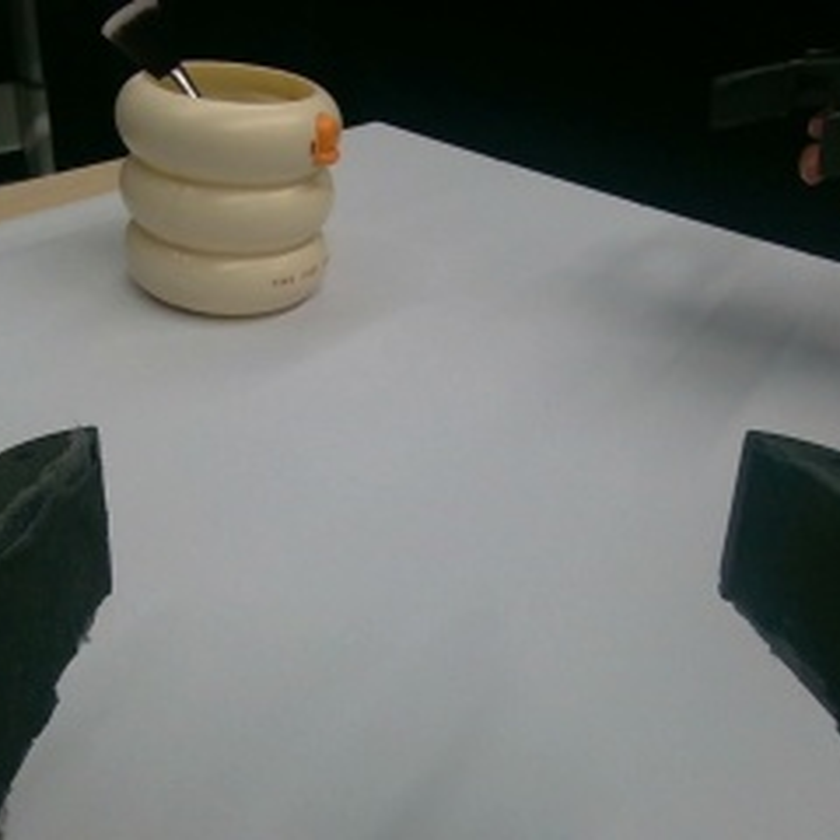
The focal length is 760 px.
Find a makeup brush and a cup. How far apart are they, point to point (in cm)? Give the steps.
Makeup brush: at (141, 47), depth ≈ 33.3 cm
Cup: at (232, 148), depth ≈ 31.7 cm
Gap across the image ≈ 6.6 cm
Depth gap = 33.3 - 31.7 = 1.6 cm
Straight-line distance = √(gap across the image² + depth gap²) = √(6.6² + 1.6²) = 6.8 cm
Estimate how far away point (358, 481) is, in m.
0.29
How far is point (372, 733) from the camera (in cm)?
20.4
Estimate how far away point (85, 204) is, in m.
0.46
